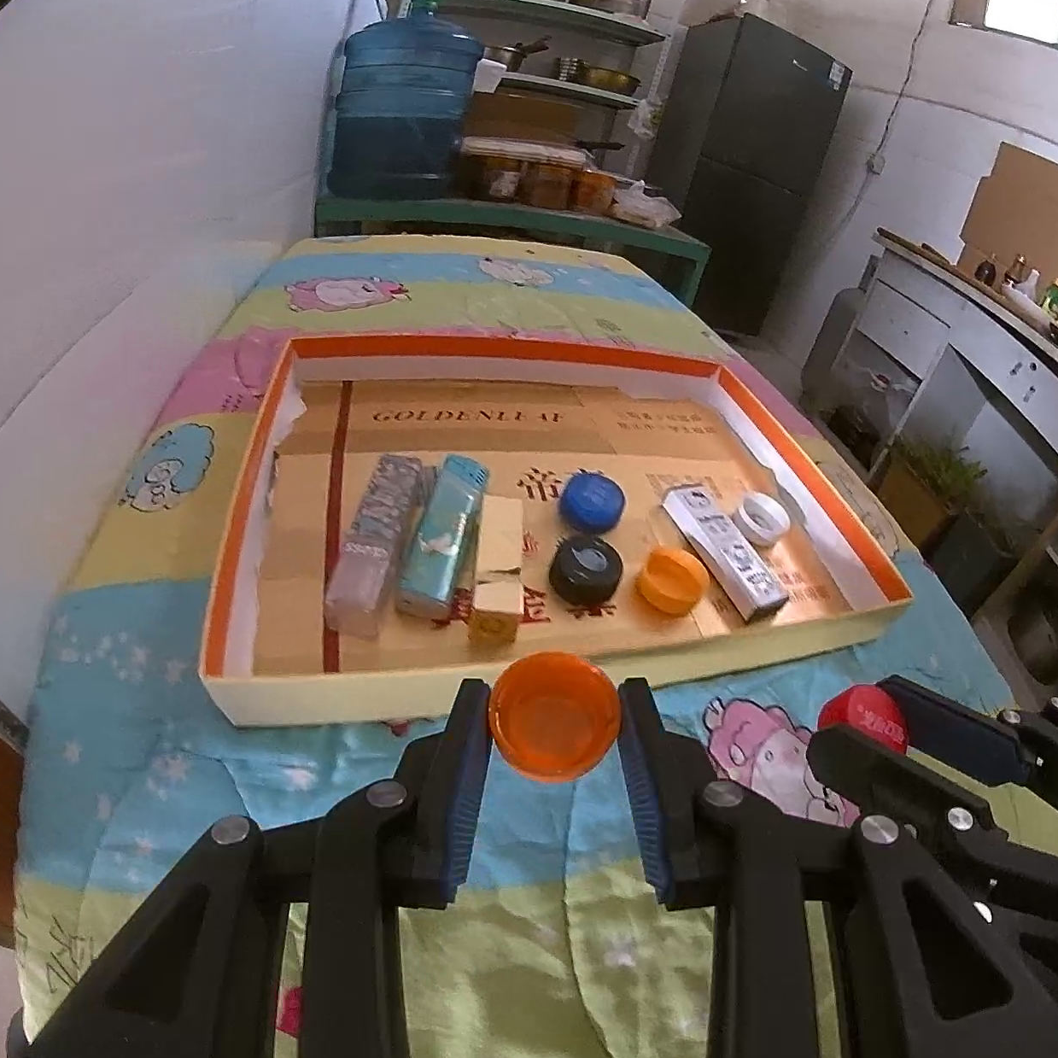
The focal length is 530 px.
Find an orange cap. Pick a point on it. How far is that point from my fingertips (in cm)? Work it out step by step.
Where the fingertips would meet: at (555, 694), depth ≈ 13.1 cm
Orange cap: at (555, 707), depth ≈ 12.3 cm
Forward = object depth - fingertip depth = 12.3 - 13.1 = -0.8 cm
Right of the fingertips ≈ 0.0 cm
Down from the fingertips ≈ 0.1 cm
Straight-line distance = √(forward² + right² + down²) = √((-0.8)² + 0.0² + 0.1²) = 0.8 cm
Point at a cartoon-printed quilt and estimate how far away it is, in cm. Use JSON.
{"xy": [555, 961], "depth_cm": 11.9}
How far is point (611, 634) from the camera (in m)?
0.206
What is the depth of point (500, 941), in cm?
12.0
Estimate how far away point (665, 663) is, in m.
0.178
